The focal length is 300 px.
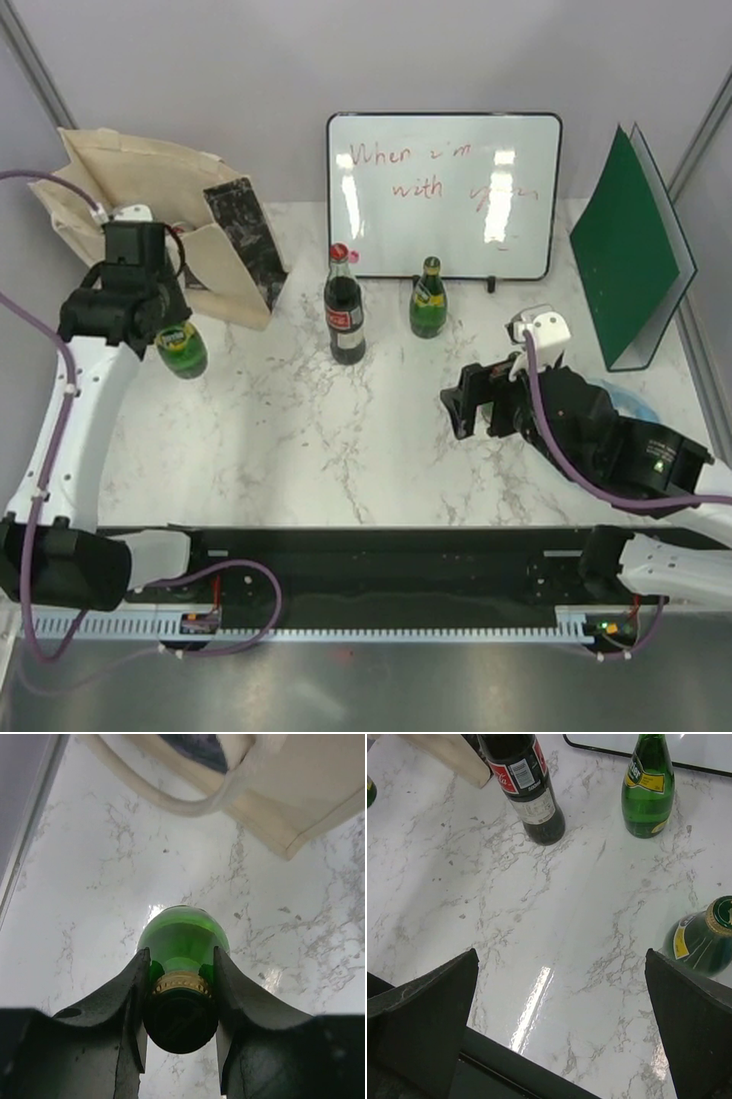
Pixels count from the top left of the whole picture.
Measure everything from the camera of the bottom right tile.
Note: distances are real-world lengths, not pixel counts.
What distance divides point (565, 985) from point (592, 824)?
0.252 meters

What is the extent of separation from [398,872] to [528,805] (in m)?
0.294

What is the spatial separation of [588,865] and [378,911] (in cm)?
36.7

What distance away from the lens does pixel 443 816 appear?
0.554 meters

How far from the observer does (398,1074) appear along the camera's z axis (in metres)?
0.083

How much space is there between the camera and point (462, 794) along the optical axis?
560 mm

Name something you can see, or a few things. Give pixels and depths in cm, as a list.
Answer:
- table (559, 962): 41.3 cm

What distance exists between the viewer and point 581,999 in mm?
390

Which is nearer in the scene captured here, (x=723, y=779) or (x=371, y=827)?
(x=723, y=779)

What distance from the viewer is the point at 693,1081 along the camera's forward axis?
9.0 cm

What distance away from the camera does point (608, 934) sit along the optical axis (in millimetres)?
408

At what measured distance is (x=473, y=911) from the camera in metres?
0.474

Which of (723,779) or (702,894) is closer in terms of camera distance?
(702,894)

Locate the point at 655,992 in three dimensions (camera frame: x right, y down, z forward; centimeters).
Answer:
(4.7, 3.4, 12.9)

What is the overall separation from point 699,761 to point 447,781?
0.447 m

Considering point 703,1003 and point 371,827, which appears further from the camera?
point 371,827

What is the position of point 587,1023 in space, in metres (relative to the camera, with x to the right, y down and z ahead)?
(0.049, 0.138, 0.378)

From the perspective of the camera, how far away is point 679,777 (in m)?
0.457
